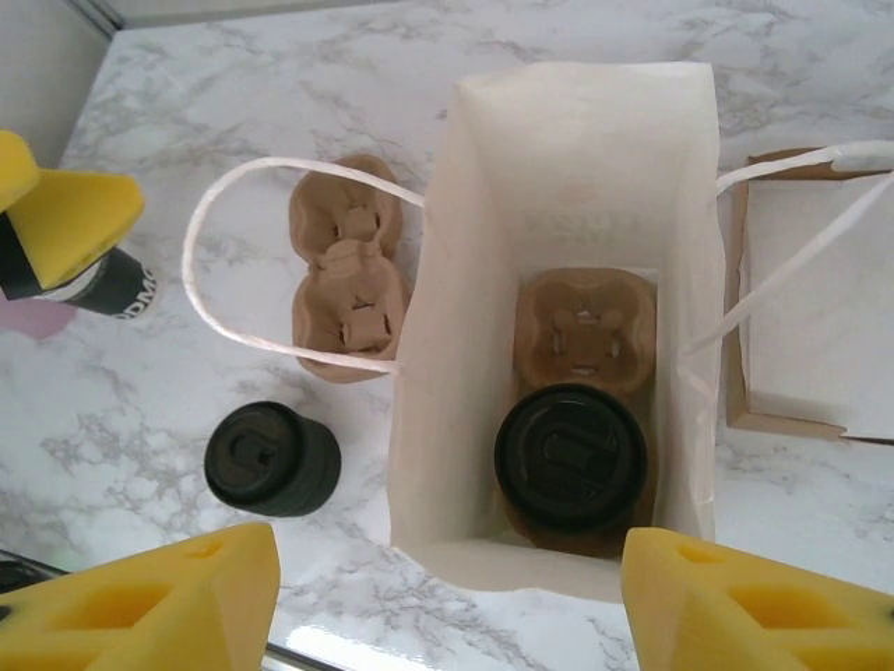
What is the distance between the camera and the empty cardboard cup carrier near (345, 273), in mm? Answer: I'd estimate 485 mm.
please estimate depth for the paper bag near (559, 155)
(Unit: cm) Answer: The depth is 29.7 cm.
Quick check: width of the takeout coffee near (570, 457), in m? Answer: 0.087 m, roughly.
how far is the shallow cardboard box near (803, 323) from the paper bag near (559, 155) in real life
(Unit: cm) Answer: That's roughly 24.4 cm.
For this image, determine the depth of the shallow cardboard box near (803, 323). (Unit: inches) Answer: I'd estimate 15.8 in.
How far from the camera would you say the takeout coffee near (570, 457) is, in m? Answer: Depth: 0.313 m.
